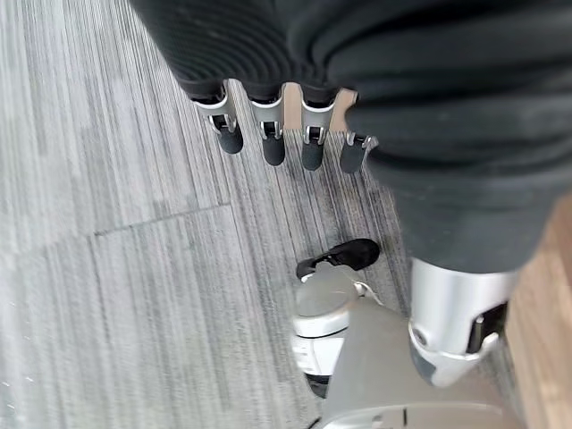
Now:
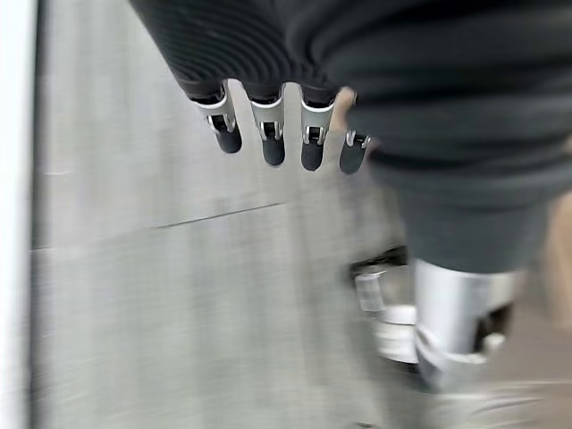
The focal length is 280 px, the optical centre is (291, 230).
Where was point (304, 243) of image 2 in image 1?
[251, 244]
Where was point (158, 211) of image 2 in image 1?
[91, 216]
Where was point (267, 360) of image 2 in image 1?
[219, 363]
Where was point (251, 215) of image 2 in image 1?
[195, 218]
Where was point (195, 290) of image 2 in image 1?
[138, 299]
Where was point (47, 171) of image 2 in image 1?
out of view
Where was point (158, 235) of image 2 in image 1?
[92, 243]
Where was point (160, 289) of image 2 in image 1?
[98, 300]
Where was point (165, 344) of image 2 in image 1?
[108, 358]
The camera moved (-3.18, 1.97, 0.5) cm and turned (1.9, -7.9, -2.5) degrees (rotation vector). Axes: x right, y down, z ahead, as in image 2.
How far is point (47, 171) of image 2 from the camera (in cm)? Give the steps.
Match in image 1: out of view, so can't triangulate
Depth by eye: about 73.3 cm
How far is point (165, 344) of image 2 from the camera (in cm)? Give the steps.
Match in image 1: (108, 358)
Lens distortion: small
With the camera's turn undone = (108, 358) rotated by (-1.9, 7.9, 2.5) degrees = (152, 352)
Parallax in x = 152 - 165 = -13 px
Pixels from centre = 152 - 291 = -139 px
Depth = (focal length * move right - pixels from centre * move ahead) / parallax = (280 * (-3.18) - (-139) * 0.5) / (-13) = (-890.4 - (-69.5)) / (-13) = -820.9 / (-13) = 63.1 cm
